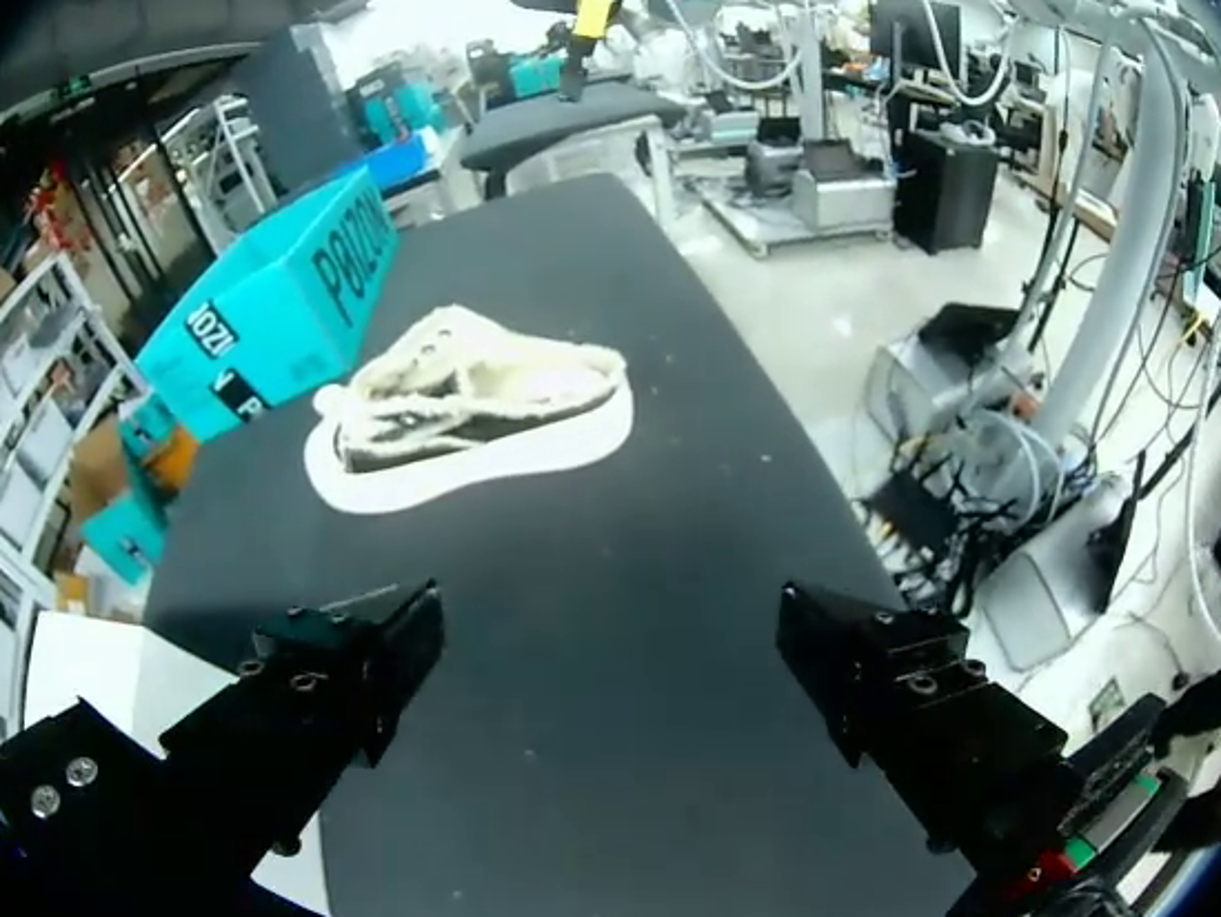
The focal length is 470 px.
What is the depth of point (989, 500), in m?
0.78
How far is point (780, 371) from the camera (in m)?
1.35
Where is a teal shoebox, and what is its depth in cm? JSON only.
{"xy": [271, 325], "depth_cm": 39.5}
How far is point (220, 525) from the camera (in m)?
0.35
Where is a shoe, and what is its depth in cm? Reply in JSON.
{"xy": [473, 400], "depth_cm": 26.7}
